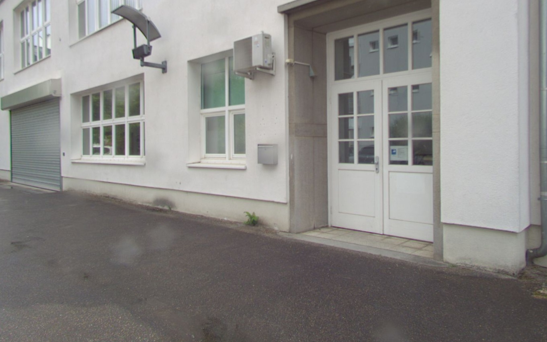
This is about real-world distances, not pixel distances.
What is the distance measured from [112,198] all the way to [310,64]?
699 centimetres

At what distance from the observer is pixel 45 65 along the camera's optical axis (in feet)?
46.0

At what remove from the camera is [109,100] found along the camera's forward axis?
13.4 m

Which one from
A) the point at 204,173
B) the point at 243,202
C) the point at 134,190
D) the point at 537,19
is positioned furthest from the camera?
the point at 134,190

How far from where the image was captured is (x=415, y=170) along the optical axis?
5.88m

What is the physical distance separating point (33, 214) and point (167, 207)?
2847mm

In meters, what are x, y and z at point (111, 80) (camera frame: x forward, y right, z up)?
(10.42, -4.36, 2.36)

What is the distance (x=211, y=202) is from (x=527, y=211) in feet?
17.1

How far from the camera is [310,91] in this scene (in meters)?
6.48

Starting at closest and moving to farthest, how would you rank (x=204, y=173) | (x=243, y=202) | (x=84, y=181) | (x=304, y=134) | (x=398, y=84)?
(x=398, y=84) → (x=304, y=134) → (x=243, y=202) → (x=204, y=173) → (x=84, y=181)

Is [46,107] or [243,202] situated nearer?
[243,202]

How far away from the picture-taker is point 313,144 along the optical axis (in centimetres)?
658

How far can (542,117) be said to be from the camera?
459 cm

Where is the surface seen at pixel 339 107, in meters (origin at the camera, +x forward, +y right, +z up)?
(6.65, 1.09, 1.02)

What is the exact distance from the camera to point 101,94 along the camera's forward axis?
1162 cm

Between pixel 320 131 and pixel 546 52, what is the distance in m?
3.17

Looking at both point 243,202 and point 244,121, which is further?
point 244,121

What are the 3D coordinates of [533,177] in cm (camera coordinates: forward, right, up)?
(445, 277, -7)

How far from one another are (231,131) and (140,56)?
2.59m

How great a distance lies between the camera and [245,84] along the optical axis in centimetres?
735

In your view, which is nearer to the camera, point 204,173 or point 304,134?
point 304,134

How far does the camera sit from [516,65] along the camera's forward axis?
4.23m

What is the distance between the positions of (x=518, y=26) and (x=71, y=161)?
1227 cm
